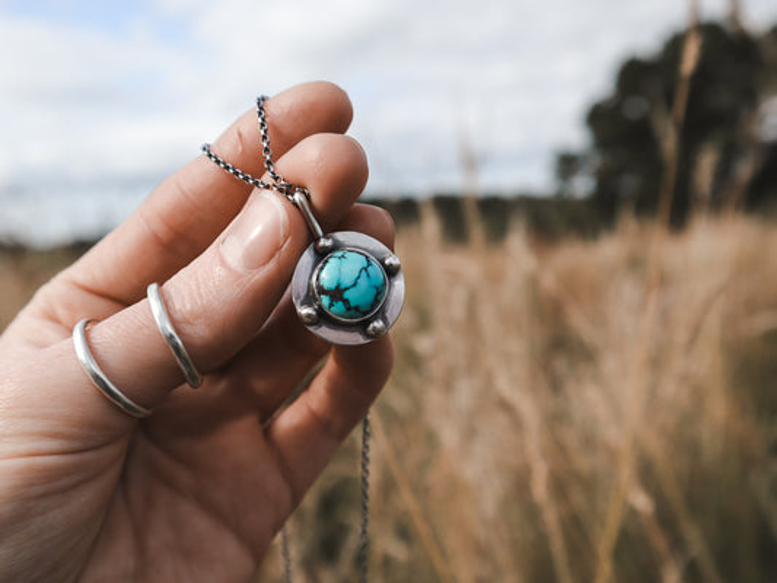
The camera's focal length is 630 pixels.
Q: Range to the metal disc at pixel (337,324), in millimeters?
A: 120
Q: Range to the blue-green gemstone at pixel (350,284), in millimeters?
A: 117
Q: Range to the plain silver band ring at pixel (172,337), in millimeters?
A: 106
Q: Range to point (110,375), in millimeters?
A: 107
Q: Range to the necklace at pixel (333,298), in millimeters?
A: 117
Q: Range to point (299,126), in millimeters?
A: 133
